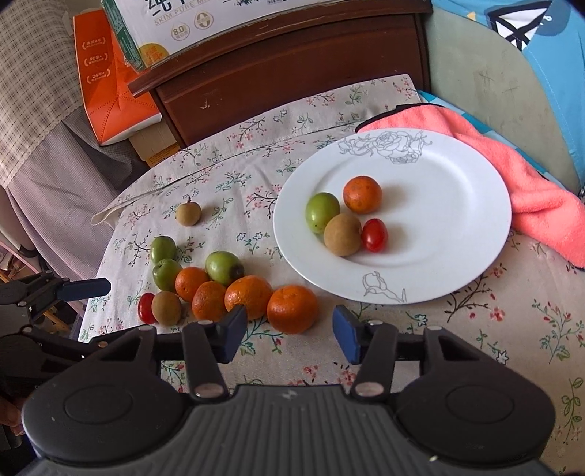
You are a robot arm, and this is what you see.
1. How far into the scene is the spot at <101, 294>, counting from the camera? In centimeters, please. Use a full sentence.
The distance between the lens and the spot at <101, 294> is 21.4cm.
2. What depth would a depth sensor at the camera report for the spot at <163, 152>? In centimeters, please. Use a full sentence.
From where the picture was taken, the spot at <163, 152> is about 54.0cm away.
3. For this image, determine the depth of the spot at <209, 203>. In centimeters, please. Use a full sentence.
From the look of it, the spot at <209, 203> is 30.7cm from the camera.
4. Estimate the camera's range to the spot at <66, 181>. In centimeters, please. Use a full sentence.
From the lens, the spot at <66, 181> is about 42.7cm away.
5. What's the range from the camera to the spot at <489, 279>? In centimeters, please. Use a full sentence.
In this image, the depth of the spot at <489, 279> is roughly 15.0cm.
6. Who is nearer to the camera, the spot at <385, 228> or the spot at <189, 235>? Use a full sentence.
The spot at <385, 228> and the spot at <189, 235> differ in depth, and the closer of them is the spot at <385, 228>.
